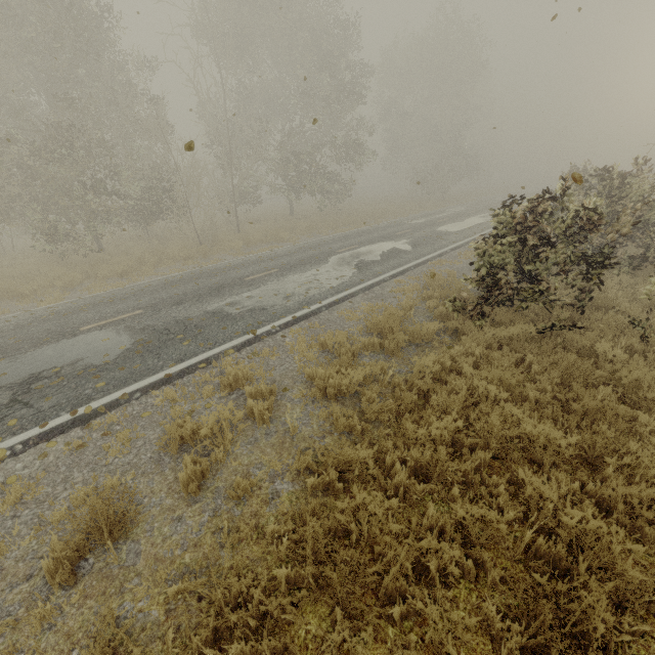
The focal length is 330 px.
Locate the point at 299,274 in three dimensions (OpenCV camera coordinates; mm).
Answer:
(-1008, -1889, 11734)

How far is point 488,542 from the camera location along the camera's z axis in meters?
3.53

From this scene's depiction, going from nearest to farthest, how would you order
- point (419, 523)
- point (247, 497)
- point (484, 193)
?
point (419, 523) → point (247, 497) → point (484, 193)

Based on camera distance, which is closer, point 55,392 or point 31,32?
point 55,392

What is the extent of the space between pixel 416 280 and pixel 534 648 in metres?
9.64

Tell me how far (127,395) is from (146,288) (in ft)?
22.2

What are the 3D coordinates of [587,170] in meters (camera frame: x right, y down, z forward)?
(13.59, -8.20, 17.09)

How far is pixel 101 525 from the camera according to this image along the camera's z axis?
344 centimetres

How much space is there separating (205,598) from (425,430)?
3018mm

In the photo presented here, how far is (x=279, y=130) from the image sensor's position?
25.7 metres

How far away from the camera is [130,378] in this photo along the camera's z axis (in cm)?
623

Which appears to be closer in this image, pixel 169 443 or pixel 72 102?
pixel 169 443

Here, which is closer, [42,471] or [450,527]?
[450,527]

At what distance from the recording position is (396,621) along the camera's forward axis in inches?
117

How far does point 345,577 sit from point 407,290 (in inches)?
326

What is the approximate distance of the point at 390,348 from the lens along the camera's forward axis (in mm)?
6656

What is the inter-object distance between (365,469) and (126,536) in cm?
282

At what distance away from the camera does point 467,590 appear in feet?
10.3

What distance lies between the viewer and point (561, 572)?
319 cm

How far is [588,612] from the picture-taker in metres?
2.57

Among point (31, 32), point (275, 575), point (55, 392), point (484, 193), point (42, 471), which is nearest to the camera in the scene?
point (275, 575)

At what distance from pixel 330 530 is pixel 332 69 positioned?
24517 mm

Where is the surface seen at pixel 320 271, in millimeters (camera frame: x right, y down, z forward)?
(-243, -2041, 11984)
